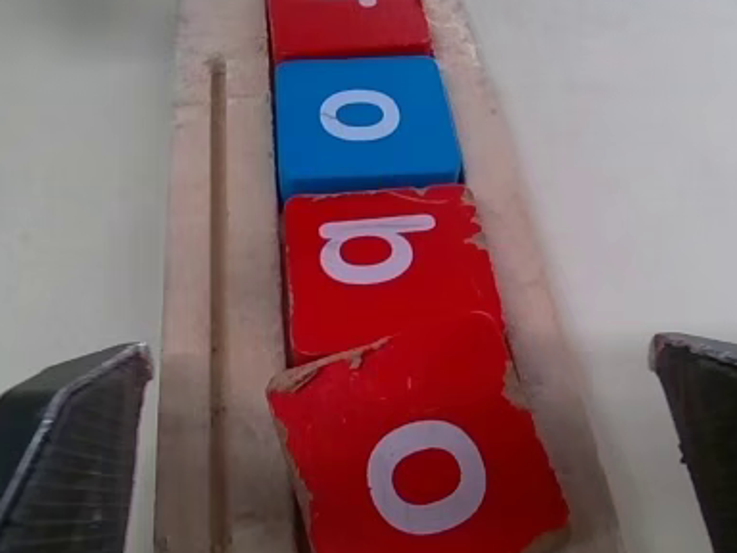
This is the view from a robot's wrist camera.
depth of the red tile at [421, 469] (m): 0.093
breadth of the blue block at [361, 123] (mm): 31
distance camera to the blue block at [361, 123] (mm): 132
